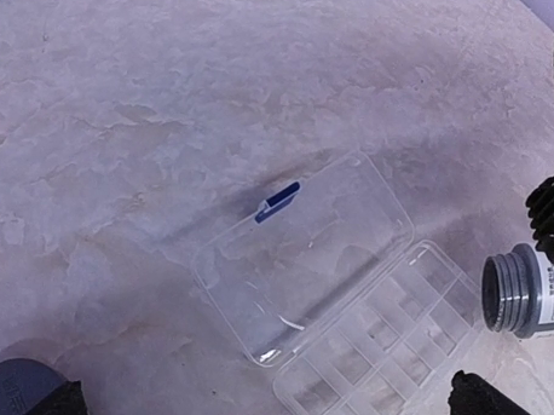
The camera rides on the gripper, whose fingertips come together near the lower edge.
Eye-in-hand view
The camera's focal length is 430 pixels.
The container located at (363,315) is located 14.4 centimeters from the end effector's fingertips.
